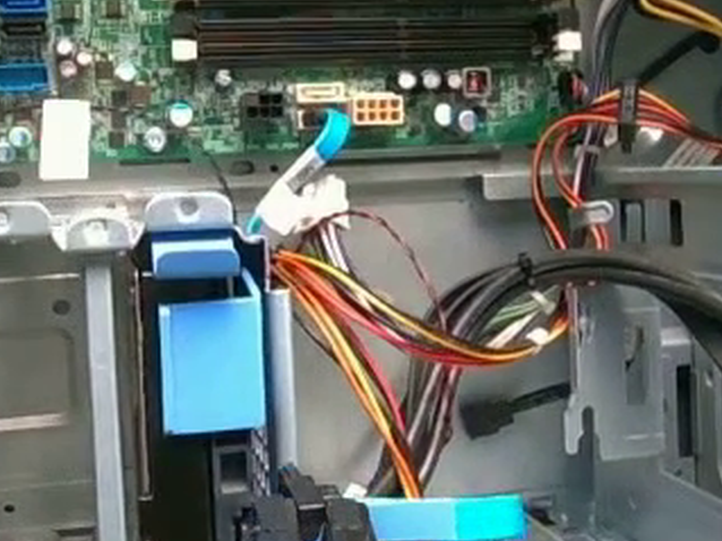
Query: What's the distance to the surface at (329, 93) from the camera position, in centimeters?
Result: The camera is 31 centimeters from the surface at (329, 93).
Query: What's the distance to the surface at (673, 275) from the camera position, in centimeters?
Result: The camera is 28 centimeters from the surface at (673, 275).
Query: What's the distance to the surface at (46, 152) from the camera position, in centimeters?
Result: The camera is 24 centimeters from the surface at (46, 152).
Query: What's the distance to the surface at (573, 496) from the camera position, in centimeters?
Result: The camera is 38 centimeters from the surface at (573, 496).
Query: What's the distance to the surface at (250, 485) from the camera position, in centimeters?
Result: The camera is 19 centimeters from the surface at (250, 485).
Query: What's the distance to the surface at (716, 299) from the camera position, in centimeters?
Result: The camera is 27 centimeters from the surface at (716, 299).
